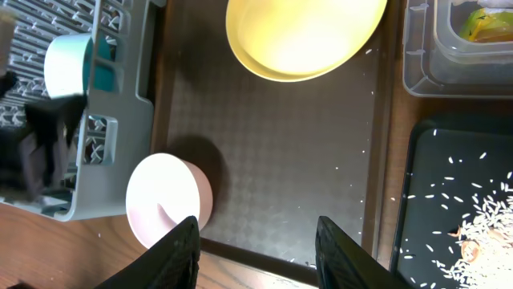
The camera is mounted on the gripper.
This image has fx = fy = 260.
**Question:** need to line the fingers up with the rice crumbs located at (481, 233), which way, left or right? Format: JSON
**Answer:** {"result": "right"}

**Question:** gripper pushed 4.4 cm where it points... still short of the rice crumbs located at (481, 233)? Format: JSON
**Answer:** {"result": true}

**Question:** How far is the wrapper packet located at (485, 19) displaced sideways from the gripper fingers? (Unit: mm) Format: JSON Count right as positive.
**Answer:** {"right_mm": 190}

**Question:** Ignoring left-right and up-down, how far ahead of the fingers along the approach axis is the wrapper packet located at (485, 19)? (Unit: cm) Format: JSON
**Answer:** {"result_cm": 16.6}

